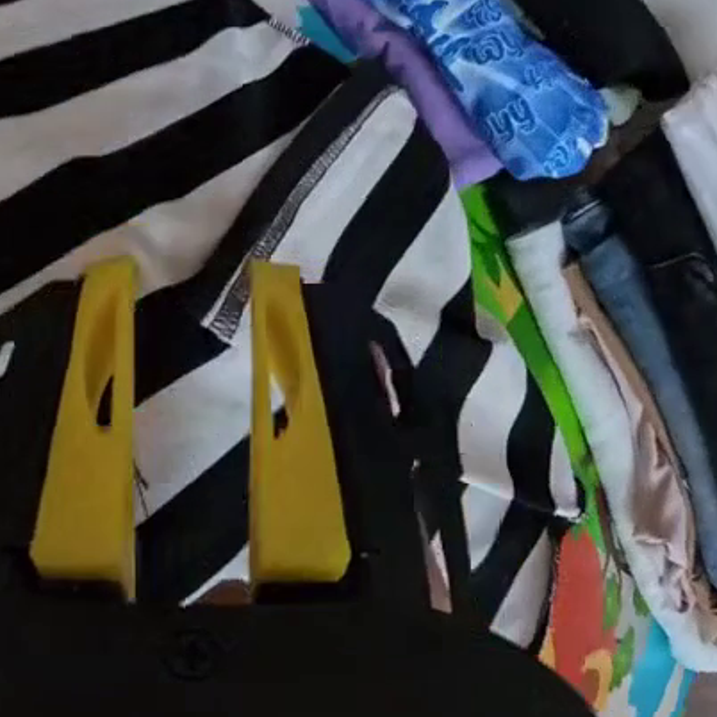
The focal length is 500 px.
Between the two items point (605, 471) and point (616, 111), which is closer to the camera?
point (616, 111)

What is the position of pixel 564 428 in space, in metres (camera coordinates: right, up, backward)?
(0.194, -0.068, -0.467)

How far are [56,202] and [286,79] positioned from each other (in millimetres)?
194

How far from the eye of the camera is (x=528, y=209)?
43.0 cm

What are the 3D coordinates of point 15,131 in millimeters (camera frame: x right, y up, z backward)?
(-175, 118, -201)

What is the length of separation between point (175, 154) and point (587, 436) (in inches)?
17.26

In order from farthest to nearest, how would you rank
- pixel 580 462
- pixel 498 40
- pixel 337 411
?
pixel 580 462 → pixel 498 40 → pixel 337 411

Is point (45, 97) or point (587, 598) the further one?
point (587, 598)

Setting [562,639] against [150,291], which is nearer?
[150,291]

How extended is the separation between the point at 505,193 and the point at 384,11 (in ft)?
0.625

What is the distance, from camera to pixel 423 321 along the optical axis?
1.050 ft

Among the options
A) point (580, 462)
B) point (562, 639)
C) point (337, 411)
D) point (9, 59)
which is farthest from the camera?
point (580, 462)

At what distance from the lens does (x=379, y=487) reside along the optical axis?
77mm

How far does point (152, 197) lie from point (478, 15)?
0.853 feet

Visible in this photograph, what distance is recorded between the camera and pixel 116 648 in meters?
0.047

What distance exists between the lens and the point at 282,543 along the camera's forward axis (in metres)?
0.067

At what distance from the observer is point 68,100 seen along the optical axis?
0.732 ft

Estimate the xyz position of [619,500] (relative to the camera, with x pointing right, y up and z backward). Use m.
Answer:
(0.265, -0.143, -0.477)

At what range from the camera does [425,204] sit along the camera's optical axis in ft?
1.072

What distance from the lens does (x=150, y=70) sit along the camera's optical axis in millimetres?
259

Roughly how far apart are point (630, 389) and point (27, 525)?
0.487 meters

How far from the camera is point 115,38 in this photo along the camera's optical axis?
0.811ft
